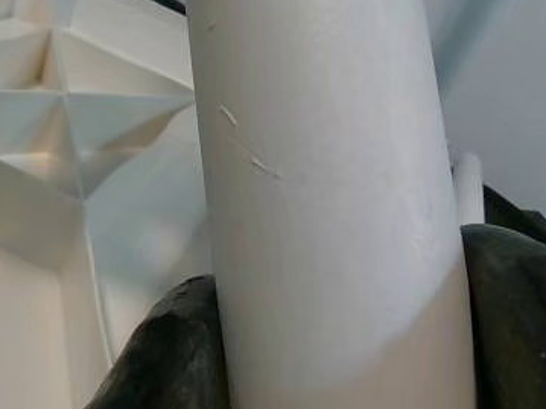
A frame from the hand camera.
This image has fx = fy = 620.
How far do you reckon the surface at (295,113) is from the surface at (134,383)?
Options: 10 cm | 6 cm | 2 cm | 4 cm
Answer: 4 cm
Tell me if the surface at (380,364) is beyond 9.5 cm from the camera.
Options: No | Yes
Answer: No
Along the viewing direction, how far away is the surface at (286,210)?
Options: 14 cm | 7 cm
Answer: 7 cm
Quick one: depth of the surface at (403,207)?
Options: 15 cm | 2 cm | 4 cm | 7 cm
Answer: 7 cm
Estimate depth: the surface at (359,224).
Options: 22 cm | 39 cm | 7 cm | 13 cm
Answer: 7 cm
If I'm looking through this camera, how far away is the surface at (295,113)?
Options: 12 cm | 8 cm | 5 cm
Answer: 8 cm
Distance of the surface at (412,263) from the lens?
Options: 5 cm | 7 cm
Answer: 7 cm
